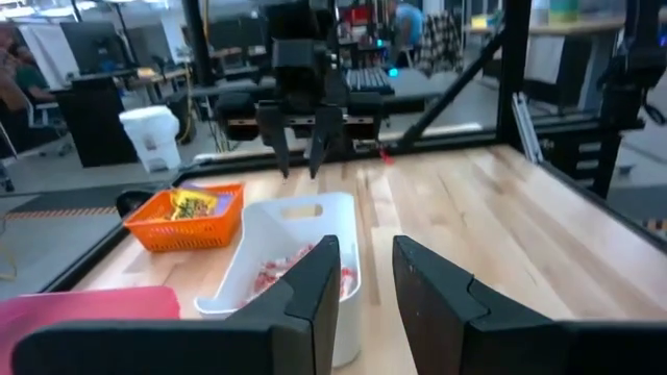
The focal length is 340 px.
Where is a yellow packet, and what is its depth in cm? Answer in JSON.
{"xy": [195, 203], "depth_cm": 49.7}
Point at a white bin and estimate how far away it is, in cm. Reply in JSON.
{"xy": [276, 234], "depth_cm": 44.4}
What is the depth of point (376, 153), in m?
0.75
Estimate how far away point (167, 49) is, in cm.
466.2
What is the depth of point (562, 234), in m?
0.42
